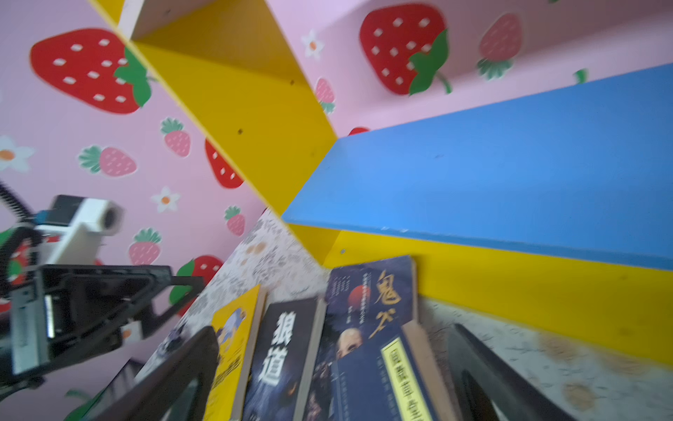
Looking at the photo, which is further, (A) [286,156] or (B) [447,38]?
(B) [447,38]

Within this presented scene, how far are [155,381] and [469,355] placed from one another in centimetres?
9.7

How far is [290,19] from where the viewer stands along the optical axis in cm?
56.4

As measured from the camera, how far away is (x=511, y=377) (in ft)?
0.217

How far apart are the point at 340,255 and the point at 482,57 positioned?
42.6cm

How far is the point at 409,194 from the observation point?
26.3 centimetres

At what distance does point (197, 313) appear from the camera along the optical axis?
1.871 ft

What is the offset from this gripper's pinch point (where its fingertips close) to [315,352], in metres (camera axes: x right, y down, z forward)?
(-0.022, 0.141, 0.234)

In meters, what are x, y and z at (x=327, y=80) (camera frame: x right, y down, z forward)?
(-0.015, -0.312, 0.629)

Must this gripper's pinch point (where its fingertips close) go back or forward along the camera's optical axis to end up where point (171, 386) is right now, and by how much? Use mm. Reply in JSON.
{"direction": "back", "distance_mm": 26}

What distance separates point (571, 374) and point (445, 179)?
0.654ft

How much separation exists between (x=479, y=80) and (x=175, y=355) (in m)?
0.571

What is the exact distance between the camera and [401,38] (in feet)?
1.556

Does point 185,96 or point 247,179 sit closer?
point 185,96

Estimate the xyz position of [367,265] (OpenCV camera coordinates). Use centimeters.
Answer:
(5.5, 8.9, 37.5)

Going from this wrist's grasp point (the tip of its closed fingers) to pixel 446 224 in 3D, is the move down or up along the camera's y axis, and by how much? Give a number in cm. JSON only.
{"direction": "up", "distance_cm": 3.5}

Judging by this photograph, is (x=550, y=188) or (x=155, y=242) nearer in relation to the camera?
(x=550, y=188)

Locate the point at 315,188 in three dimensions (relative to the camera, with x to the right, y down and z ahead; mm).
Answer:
(-28, -26, 383)

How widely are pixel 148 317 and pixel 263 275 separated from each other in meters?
0.289

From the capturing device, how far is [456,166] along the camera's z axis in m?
0.255

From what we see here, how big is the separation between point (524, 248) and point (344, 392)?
0.238m

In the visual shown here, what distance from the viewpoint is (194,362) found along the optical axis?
7.9cm

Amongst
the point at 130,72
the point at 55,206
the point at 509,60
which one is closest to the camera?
the point at 55,206

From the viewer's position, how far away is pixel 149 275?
0.636ft

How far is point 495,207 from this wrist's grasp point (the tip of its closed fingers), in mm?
183

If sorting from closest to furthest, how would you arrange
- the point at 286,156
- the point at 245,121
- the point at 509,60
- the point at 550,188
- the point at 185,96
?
1. the point at 550,188
2. the point at 185,96
3. the point at 245,121
4. the point at 286,156
5. the point at 509,60

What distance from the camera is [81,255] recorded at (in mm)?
219
